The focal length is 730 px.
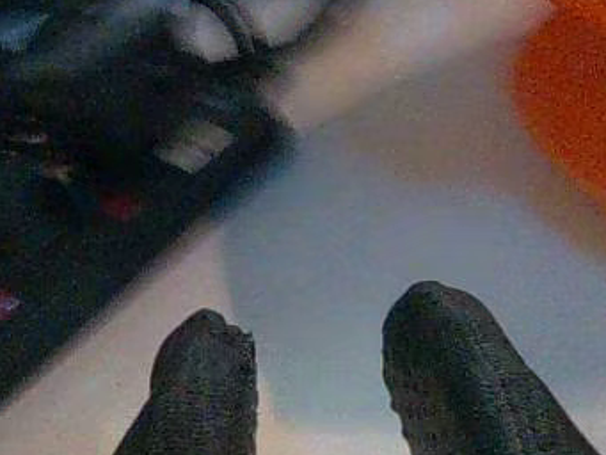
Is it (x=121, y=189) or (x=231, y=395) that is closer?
(x=231, y=395)

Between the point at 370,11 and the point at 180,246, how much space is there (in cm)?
14.5

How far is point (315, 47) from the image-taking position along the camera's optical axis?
1.035 ft

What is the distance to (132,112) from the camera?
0.827ft

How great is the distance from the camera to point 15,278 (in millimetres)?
229

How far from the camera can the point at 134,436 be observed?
7.0 centimetres

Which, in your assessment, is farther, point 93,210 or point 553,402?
point 93,210

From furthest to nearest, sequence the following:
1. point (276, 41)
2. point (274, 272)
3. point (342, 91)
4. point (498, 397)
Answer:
point (276, 41) → point (342, 91) → point (274, 272) → point (498, 397)

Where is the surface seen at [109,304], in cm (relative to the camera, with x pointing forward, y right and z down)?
(23.1, -6.3, 2.5)

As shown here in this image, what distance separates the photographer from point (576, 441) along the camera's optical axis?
0.07m

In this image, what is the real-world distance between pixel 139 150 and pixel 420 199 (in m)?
0.10

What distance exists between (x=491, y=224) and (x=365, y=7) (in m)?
0.16

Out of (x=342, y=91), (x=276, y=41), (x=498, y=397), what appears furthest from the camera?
(x=276, y=41)

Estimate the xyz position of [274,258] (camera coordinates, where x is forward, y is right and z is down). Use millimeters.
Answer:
(218, -9, 10)

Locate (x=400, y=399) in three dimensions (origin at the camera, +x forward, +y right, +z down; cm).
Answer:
(9.2, 1.3, 2.2)

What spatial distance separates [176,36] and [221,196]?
63 millimetres

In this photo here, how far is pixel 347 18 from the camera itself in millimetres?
324

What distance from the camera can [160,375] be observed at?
8.2 centimetres

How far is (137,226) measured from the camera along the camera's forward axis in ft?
0.80

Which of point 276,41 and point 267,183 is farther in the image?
point 276,41

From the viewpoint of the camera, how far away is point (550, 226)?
18.9 cm

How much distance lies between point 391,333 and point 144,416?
3.6 cm

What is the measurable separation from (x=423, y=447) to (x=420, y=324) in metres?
0.01
